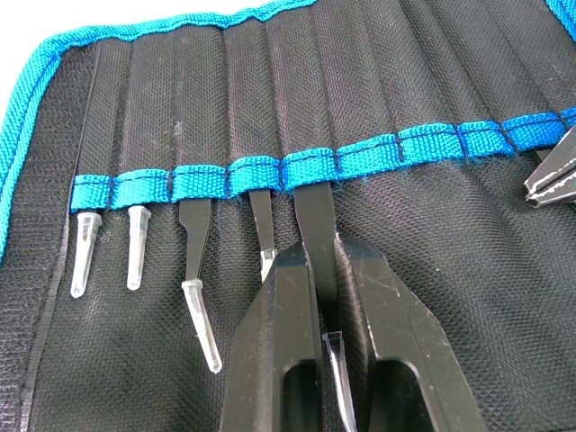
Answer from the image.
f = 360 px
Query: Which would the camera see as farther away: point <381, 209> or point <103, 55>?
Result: point <103, 55>
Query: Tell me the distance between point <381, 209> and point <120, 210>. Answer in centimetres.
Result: 8.1 centimetres
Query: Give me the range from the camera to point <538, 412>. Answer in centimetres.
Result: 7.9 centimetres
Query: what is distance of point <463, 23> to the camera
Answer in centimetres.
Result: 13.3 centimetres
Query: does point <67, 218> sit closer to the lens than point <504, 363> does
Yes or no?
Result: no
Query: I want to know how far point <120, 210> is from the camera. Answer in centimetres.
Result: 11.2 centimetres
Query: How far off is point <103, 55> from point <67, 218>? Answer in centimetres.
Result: 7.5 centimetres
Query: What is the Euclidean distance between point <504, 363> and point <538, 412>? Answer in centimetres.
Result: 1.2 centimetres
